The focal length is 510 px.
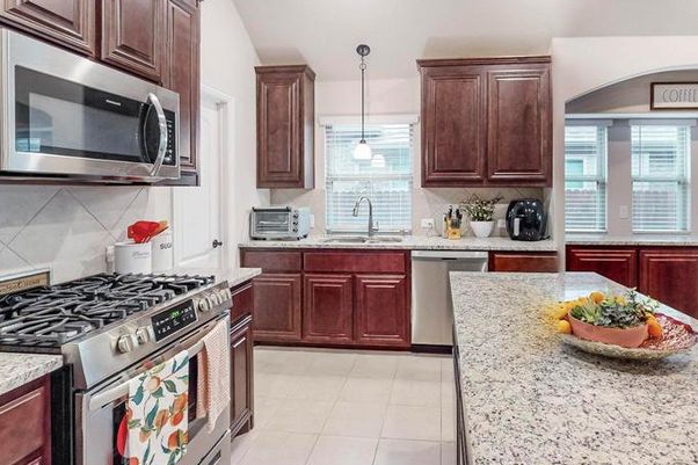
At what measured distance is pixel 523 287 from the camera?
7.70 feet

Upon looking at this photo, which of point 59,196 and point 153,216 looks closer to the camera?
point 59,196

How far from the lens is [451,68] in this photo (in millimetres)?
4293

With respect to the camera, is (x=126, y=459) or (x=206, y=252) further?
(x=206, y=252)

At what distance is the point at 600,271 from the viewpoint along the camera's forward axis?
4.40 metres

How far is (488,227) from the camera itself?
4.50 meters

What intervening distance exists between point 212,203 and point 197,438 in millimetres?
2130

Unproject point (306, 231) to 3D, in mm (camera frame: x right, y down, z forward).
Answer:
(-379, -19, 4518)

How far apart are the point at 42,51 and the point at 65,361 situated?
2.92 feet

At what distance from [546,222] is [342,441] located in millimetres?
2687

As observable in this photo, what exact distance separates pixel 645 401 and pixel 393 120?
12.9 ft

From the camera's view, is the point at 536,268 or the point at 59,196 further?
the point at 536,268

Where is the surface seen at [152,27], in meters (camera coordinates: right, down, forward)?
(-0.83, -0.87, 2.07)

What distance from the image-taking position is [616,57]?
4141mm

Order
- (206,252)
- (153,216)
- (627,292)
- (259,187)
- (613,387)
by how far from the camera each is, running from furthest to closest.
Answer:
1. (259,187)
2. (206,252)
3. (153,216)
4. (627,292)
5. (613,387)

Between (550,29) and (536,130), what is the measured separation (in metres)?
0.83

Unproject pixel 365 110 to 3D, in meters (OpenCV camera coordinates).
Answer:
(0.16, -1.18, 4.83)

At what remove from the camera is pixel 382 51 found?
14.7 feet

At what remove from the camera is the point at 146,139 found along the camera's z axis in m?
1.96

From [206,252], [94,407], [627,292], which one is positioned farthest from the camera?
[206,252]

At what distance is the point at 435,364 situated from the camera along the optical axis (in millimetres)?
4000

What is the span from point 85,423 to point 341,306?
2914 mm

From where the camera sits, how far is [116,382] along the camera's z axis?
4.97ft
